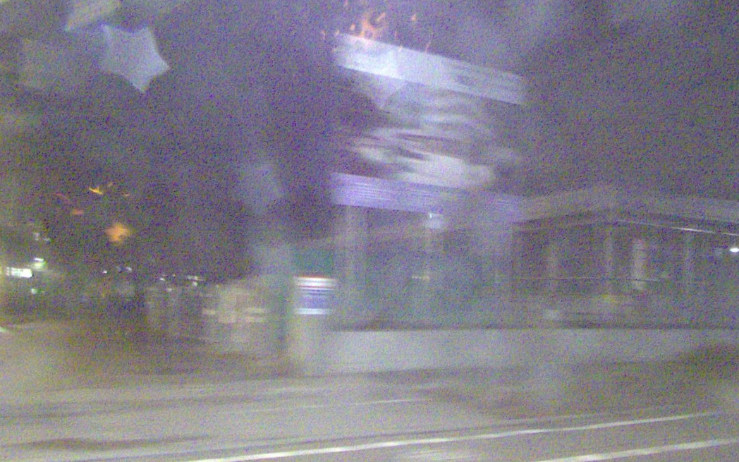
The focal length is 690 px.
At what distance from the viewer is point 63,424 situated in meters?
8.59

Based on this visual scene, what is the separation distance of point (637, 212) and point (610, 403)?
16.5 meters

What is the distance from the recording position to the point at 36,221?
40.8 metres

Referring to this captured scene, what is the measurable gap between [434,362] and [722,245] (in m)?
25.2

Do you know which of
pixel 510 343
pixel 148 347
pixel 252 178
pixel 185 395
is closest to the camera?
pixel 185 395

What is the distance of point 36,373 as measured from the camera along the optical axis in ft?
39.7

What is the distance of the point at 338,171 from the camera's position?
14810mm

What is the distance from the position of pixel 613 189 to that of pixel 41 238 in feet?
108

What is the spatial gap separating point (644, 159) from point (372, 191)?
18478mm

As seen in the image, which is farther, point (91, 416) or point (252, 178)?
point (252, 178)

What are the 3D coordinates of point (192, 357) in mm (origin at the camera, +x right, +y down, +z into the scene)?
(-3936, 2726, 15504)

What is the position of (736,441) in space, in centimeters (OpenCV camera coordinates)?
(423, 231, 763)

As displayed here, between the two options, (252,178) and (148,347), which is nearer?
(148,347)

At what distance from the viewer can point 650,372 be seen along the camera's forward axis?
12.5m

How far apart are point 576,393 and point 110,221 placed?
4335 cm

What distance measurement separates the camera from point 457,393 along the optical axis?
36.3 feet

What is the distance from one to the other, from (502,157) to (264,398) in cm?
907

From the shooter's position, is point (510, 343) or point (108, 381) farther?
point (510, 343)

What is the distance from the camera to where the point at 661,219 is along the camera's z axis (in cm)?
2661

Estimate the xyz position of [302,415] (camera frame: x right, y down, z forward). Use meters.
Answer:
(-0.90, 2.38, 9.18)

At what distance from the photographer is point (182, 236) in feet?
132

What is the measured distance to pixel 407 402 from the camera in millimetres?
10428

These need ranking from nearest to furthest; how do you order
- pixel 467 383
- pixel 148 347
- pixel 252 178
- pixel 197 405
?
pixel 197 405, pixel 467 383, pixel 148 347, pixel 252 178
